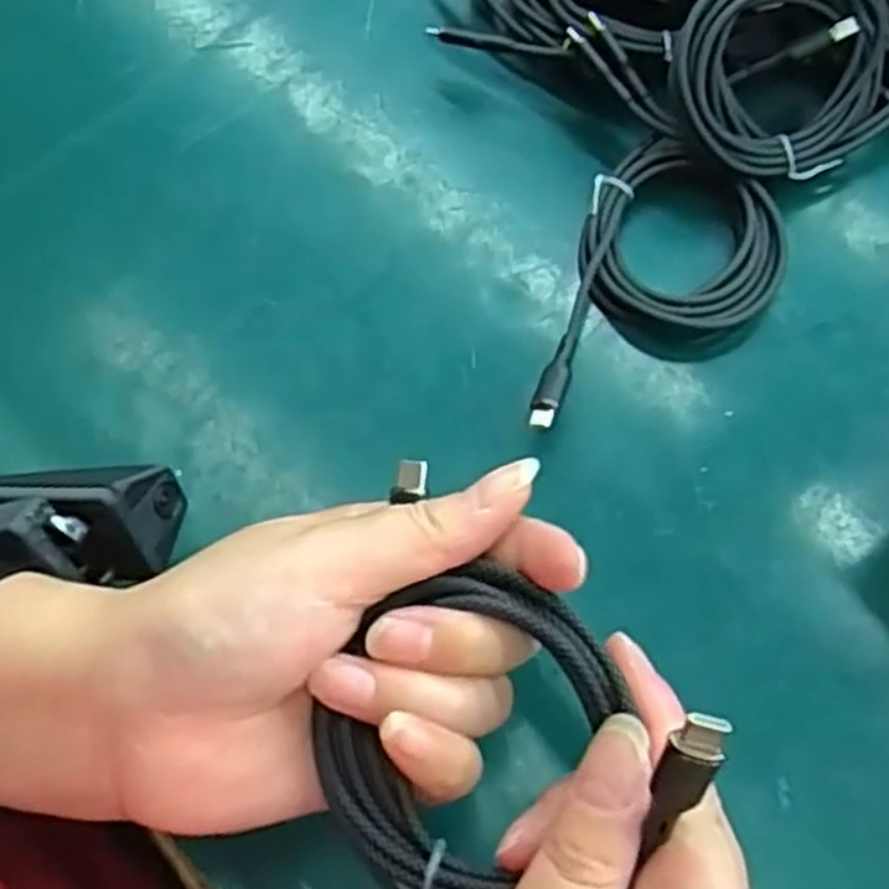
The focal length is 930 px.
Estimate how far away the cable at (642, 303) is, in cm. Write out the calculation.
Edge pixels: (629, 155), (551, 427)
Actual size: about 10.8 cm
Size in the image = sqrt((629 - 551)^2 + (427 - 155)^2) = 283 px
Distance from the camera = focal length * actual size / size in the image = 930 * 10.8 / 283 = 35.5 cm
